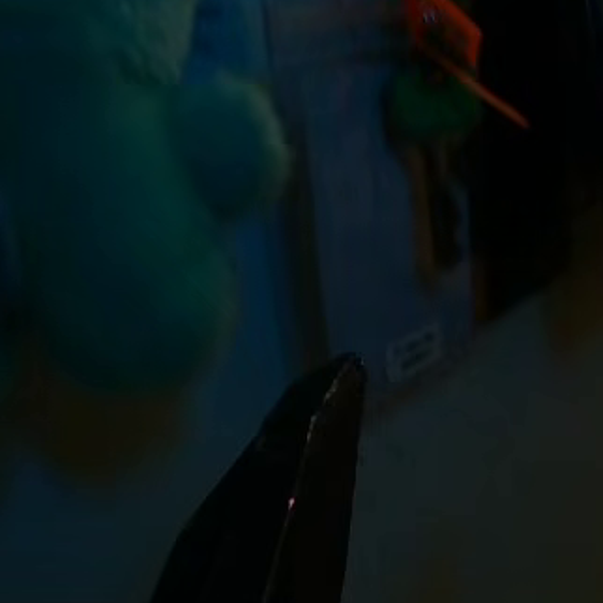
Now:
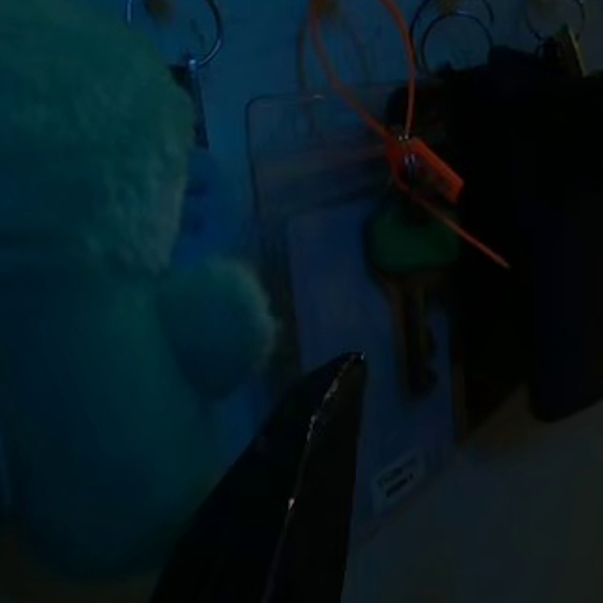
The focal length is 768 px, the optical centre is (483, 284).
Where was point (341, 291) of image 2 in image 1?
[366, 157]
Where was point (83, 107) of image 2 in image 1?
out of view
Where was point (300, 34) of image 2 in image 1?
out of view
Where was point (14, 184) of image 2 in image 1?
out of view
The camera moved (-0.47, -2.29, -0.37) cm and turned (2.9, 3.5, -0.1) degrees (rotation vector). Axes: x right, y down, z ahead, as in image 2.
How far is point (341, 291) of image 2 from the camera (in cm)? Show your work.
In image 1: (366, 157)
Lens distortion: small
Without the rotation = (366, 157) rotated by (-2.9, -3.5, 0.1) degrees = (319, 195)
Disparity in y = 195 − 291 = -96 px
Pixels from centre = 195 − 284 = -89 px
Depth = (focal length × move down − pixels from centre × move ahead) ÷ disparity = (768 × (-2.29) − (-89) × (-0.37)) ÷ (-96) = (-1758.72 − 32.93) ÷ (-96) = -1791.65 ÷ (-96) = 18.7 cm
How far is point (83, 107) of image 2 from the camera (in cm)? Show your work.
In image 1: out of view, so can't triangulate
Estimated depth ≈ 10.5 cm
